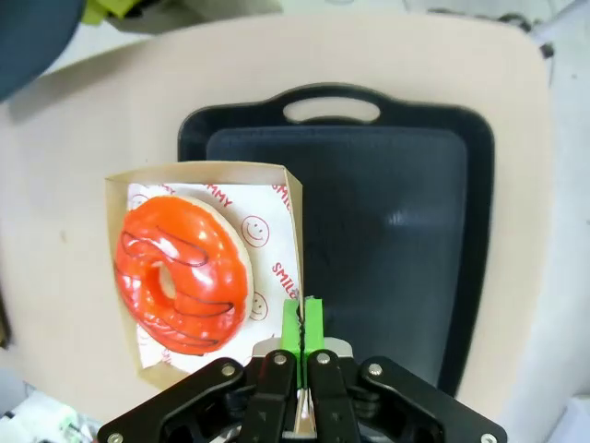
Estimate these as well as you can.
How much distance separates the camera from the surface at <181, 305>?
15.6cm
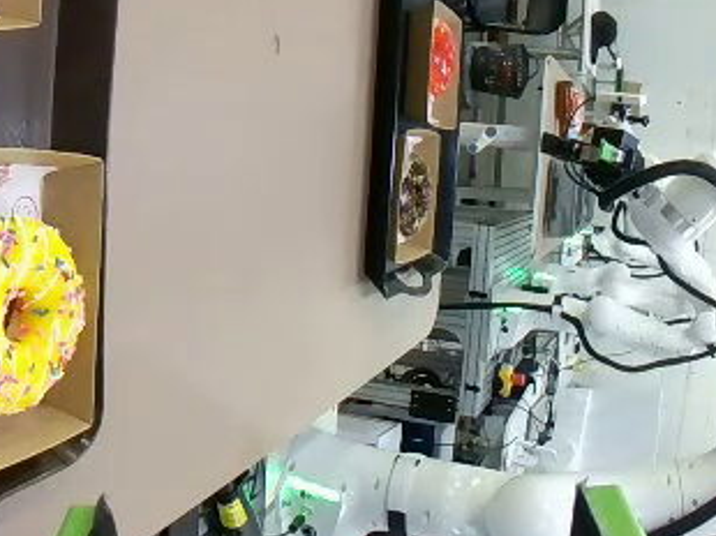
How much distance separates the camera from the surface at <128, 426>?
51.9cm
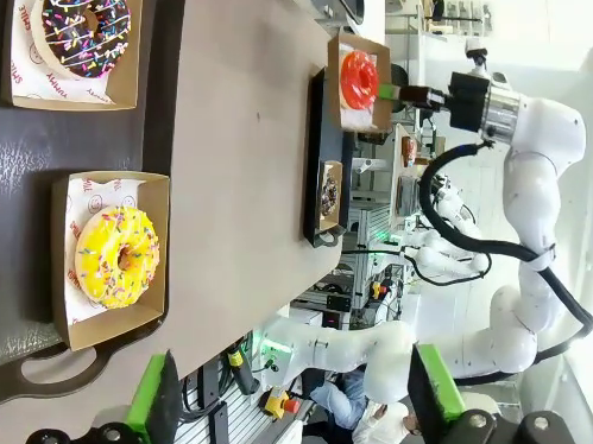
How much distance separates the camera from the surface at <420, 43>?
385.3cm
